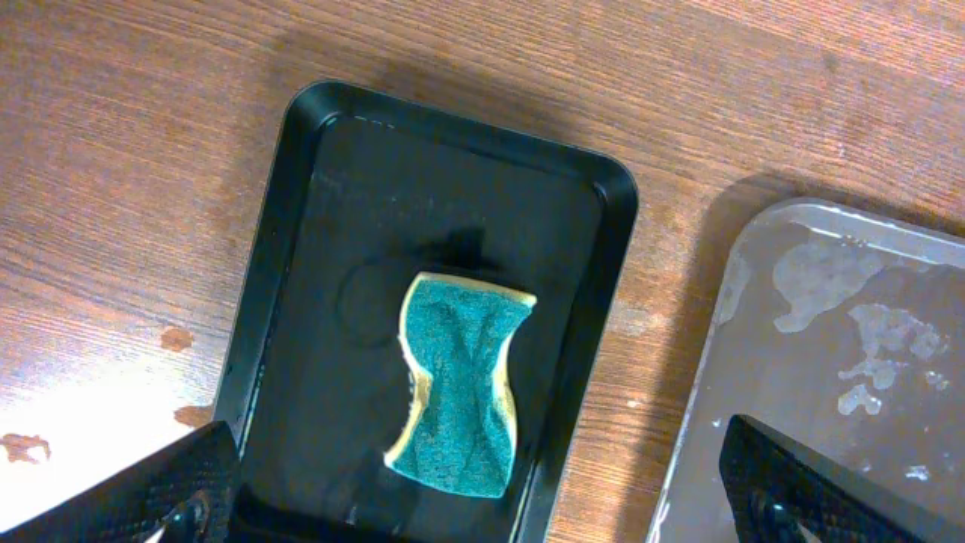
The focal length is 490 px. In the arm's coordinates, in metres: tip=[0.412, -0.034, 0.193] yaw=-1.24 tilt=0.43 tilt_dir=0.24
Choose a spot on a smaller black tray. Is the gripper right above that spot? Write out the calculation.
Smaller black tray: pixel (413, 189)
Spot straight below the gripper: (468, 327)
Error right in the image: about -0.033 m
Error up in the image: about 0.078 m
Image right, in the arm's axes = (cos(yaw), sin(yaw)) = (cos(-1.24), sin(-1.24)) = (0.325, -0.946)
Image up, in the arm's axes = (-sin(yaw), cos(yaw)) = (0.946, 0.325)
Move = error right * image right + error up * image up = -0.033 * (0.325, -0.946) + 0.078 * (0.946, 0.325) = (0.063, 0.057) m
New position = tip + move = (0.412, -0.034) + (0.063, 0.057) = (0.475, 0.023) m
Length of the move = sqrt(0.063^2 + 0.057^2) = 0.085 m
Lined up (within 0.02 m)? 0.085 >= 0.02, so no
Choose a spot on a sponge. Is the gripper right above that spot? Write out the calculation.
Sponge: pixel (463, 314)
Spot straight below the gripper: (468, 327)
Error right in the image: about -0.003 m
Error up in the image: about 0.007 m
Image right, in the arm's axes = (cos(yaw), sin(yaw)) = (cos(-1.24), sin(-1.24)) = (0.325, -0.946)
Image up, in the arm's axes = (-sin(yaw), cos(yaw)) = (0.946, 0.325)
Move = error right * image right + error up * image up = -0.003 * (0.325, -0.946) + 0.007 * (0.946, 0.325) = (0.006, 0.005) m
New position = tip + move = (0.412, -0.034) + (0.006, 0.005) = (0.418, -0.029) m
Length of the move = sqrt(0.006^2 + 0.005^2) = 0.008 m
Lined up (within 0.02 m)? 0.008 < 0.02, so yes
